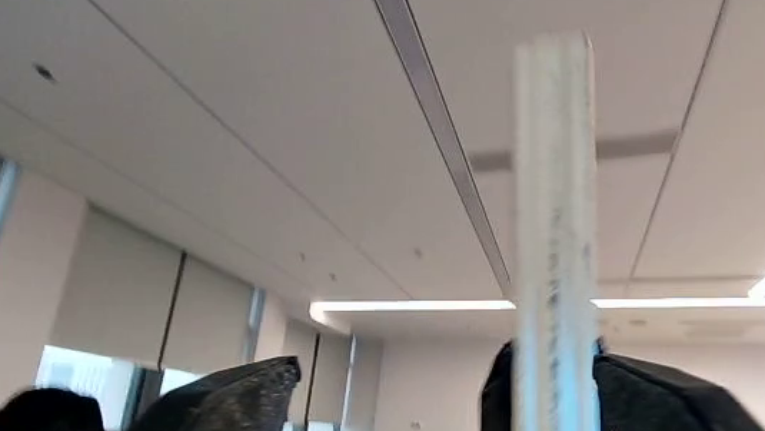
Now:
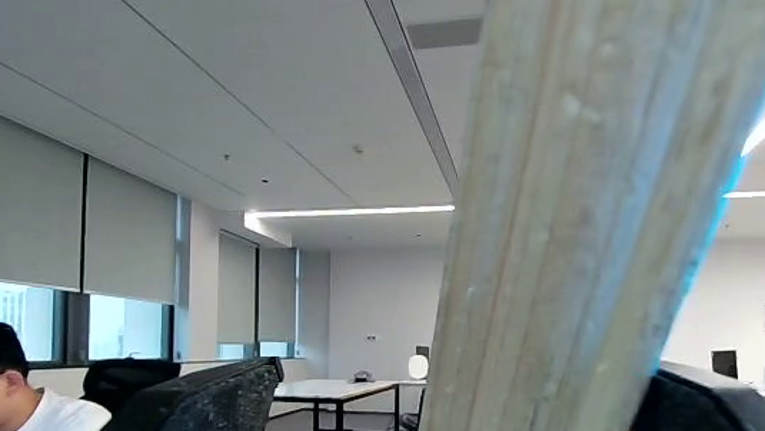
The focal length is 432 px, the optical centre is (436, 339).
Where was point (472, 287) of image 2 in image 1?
moved
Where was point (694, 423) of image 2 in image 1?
on the gripper
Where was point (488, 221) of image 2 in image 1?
moved
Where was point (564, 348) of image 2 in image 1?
moved
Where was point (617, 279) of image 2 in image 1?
moved
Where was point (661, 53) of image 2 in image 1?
moved
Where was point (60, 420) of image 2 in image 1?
out of view
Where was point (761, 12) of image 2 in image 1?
moved
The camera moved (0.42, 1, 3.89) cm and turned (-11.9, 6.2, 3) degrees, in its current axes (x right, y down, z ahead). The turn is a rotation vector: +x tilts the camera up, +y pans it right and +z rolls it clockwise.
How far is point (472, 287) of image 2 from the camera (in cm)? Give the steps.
In image 1: it moved, so can't triangulate
Depth by eye: about 6.9 cm
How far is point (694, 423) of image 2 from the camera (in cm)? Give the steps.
In image 1: it moves with the camera, so can't triangulate
Depth by eye: about 6.7 cm
